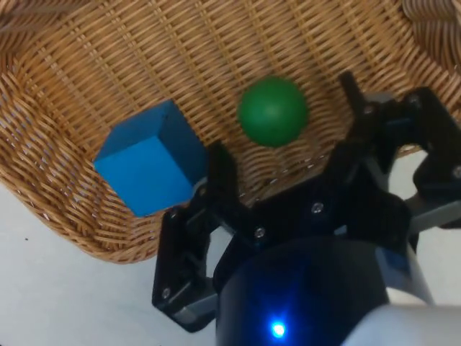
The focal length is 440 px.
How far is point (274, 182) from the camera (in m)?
0.284
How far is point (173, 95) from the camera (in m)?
0.299
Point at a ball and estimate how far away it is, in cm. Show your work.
Location: (272, 111)
Edges: (244, 132), (303, 93)
Apparent size = sqrt((303 - 244)^2 + (132 - 93)^2) = 71 px
True size: about 4.4 cm
Depth = focal length * true size / apparent size = 440 * 4.4 / 71 = 27.3 cm
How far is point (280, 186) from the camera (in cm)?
27.7
